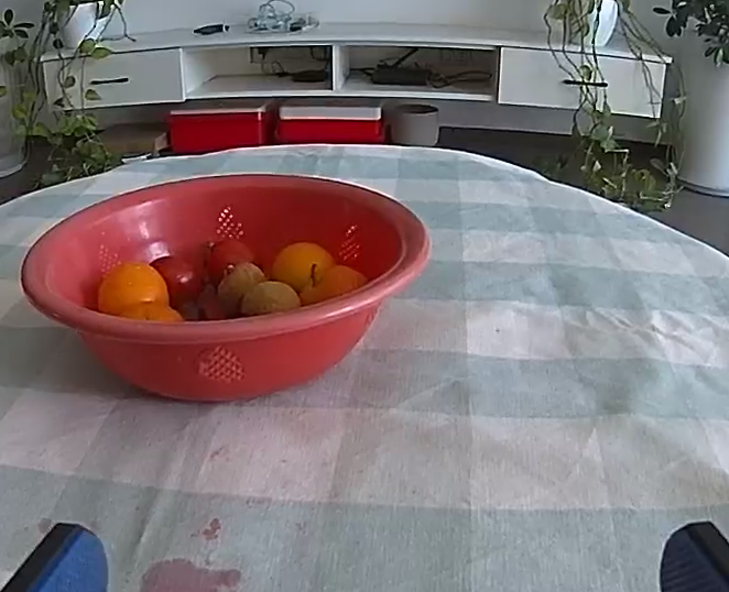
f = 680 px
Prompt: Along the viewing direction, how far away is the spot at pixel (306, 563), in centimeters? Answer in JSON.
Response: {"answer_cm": 22}

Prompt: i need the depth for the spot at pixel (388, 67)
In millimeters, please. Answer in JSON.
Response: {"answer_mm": 2212}

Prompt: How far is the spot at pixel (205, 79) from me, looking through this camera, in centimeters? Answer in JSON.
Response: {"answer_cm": 224}

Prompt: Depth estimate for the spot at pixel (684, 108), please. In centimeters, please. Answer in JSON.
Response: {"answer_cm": 193}

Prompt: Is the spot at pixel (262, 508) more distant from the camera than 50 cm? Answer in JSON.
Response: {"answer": false}

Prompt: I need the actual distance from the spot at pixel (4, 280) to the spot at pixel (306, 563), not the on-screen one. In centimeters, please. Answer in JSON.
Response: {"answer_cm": 31}

